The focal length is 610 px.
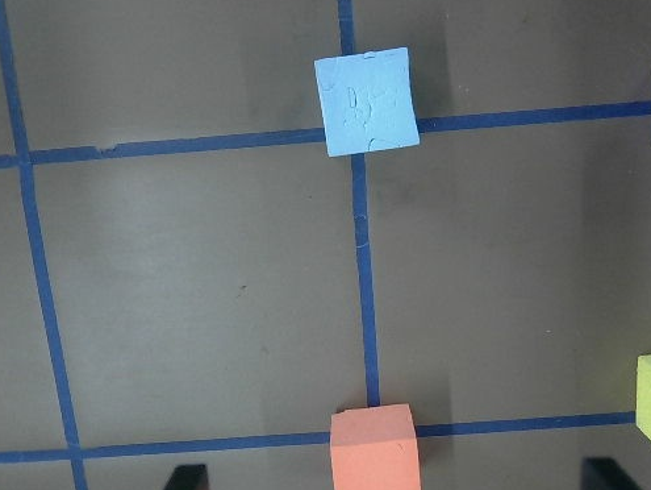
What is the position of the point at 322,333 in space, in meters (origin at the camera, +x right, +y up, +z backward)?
(-0.002, -0.069, -0.473)

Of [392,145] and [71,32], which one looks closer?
[392,145]

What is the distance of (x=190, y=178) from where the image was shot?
1.494 feet

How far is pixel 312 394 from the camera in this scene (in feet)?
1.584

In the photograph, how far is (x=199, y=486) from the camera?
0.137 meters

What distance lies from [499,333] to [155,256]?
0.269 m

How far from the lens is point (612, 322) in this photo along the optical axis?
1.512 ft

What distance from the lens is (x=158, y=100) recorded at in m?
0.446

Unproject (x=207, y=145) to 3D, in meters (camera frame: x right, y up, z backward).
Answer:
(-0.086, 0.072, -0.450)

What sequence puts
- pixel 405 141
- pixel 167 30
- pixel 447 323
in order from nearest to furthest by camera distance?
pixel 405 141 < pixel 167 30 < pixel 447 323

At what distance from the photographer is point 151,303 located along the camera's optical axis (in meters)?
0.474

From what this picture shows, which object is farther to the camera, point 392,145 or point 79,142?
point 79,142

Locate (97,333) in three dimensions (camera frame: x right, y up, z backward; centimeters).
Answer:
(-17.7, -6.9, -48.1)

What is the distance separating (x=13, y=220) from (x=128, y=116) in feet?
0.391

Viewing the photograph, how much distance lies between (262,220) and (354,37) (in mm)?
147

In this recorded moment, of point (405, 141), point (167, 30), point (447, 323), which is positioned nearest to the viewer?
point (405, 141)

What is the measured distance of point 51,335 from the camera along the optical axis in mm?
483

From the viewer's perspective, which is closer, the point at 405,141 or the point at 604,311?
the point at 405,141

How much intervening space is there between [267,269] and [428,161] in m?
0.144

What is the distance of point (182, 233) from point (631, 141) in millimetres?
336

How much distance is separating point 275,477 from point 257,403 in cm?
6.6

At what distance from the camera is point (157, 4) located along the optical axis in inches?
17.08

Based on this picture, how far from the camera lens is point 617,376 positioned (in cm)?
46.9
